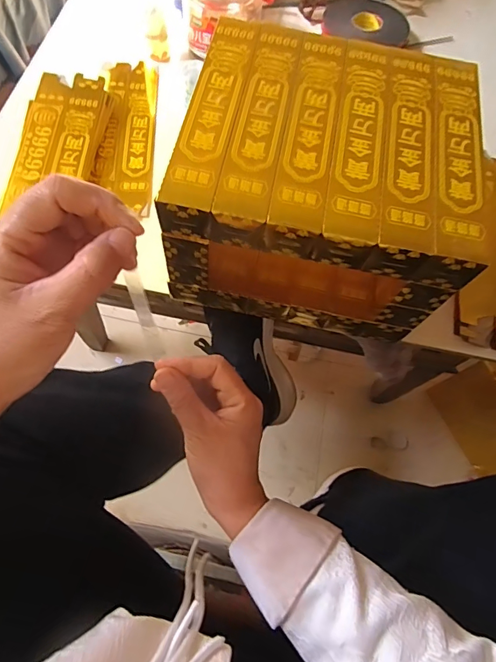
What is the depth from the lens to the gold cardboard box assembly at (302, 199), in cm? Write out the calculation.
Opposite edges: (157, 193), (486, 191)
Real size parallel to the image plane ≈ 33.2 cm
Size in pixels = √((486 - 157)² + (193 - 191)²) = 329 px
Focal length ≈ 420 px
Depth = focal length × real size / size in pixels = 420 × 33.2 / 329 = 42.4 cm
